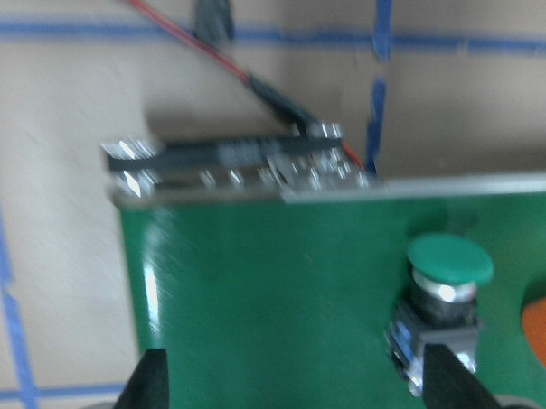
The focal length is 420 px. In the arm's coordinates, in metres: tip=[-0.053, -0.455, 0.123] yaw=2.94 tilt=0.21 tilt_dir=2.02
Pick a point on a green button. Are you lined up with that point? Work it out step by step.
Green button: at (448, 258)
Going straight down, the gripper lands at: (269, 288)
Gap right in the image ~ 0.090 m
Gap up in the image ~ 0.013 m
Image right, in the arm's axes = (cos(yaw), sin(yaw)) = (cos(2.94), sin(2.94)) = (-0.980, 0.200)
Image up, in the arm's axes = (-sin(yaw), cos(yaw)) = (-0.200, -0.980)
Move = gap right * image right + gap up * image up = 0.090 * (-0.980, 0.200) + 0.013 * (-0.200, -0.980) = (-0.091, 0.005) m
Target = tip + move = (-0.053, -0.455) + (-0.091, 0.005) = (-0.144, -0.450) m
Length of the move = sqrt((-0.091)**2 + 0.005**2) = 0.091 m
Lined up (within 0.02 m)? 0.091 >= 0.02, so no
